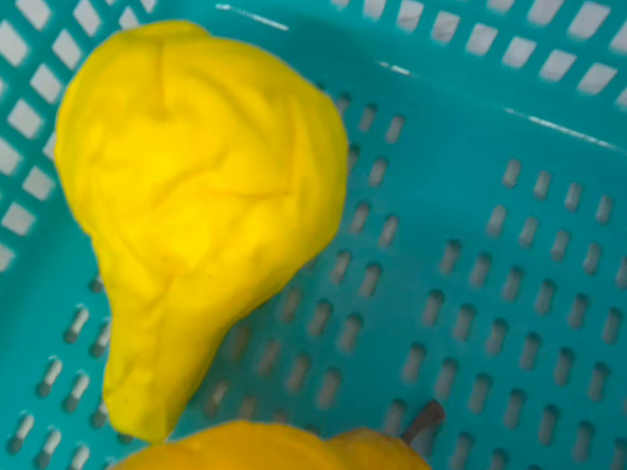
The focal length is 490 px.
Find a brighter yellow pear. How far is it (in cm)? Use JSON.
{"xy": [195, 189], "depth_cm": 8.8}
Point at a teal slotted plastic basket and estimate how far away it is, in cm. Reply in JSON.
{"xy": [620, 280], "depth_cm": 14.0}
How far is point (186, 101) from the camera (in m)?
0.089
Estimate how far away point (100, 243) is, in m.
0.098
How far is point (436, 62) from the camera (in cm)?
15.1
